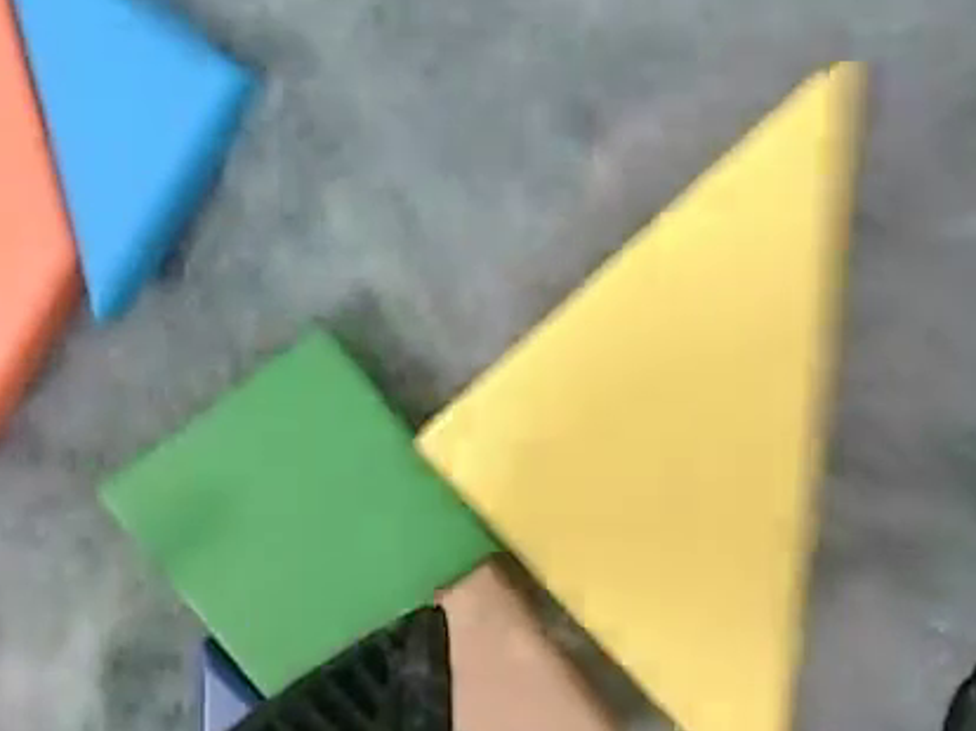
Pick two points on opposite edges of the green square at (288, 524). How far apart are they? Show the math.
True size ≈ 3.6 cm
Edge pixels: (186, 602), (413, 432)
Apparent size = √((413 - 186)² + (602 - 432)²) = 284 px
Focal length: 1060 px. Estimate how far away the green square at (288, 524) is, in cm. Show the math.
Distance = focal length · true size / apparent size = 1060 · 3.6 / 284 = 13.4 cm
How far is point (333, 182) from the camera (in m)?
0.132
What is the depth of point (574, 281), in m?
0.135
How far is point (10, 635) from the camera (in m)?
0.145
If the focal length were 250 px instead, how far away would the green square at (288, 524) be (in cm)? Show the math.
Distance = focal length · true size / apparent size = 250 · 3.6 / 284 = 3.2 cm
